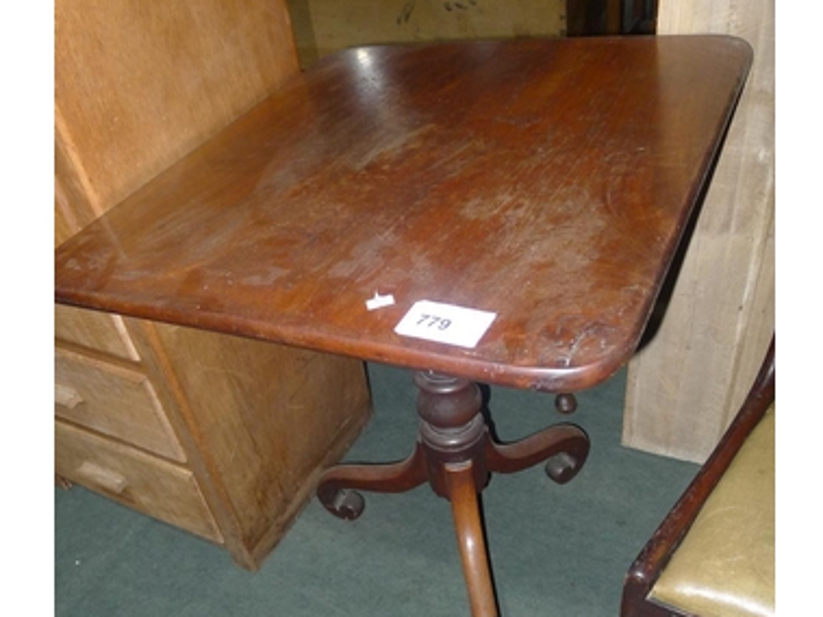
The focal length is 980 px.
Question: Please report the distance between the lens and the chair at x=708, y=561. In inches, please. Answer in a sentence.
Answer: The camera is separated from the chair at x=708, y=561 by 47.2 in.

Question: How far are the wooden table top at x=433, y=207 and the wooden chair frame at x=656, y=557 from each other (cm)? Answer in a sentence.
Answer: distance from the wooden table top at x=433, y=207 to the wooden chair frame at x=656, y=557 is roughly 52.0 cm

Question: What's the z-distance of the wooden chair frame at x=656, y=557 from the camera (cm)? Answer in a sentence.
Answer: From where the picture was taken, the wooden chair frame at x=656, y=557 is about 123.3 cm away.

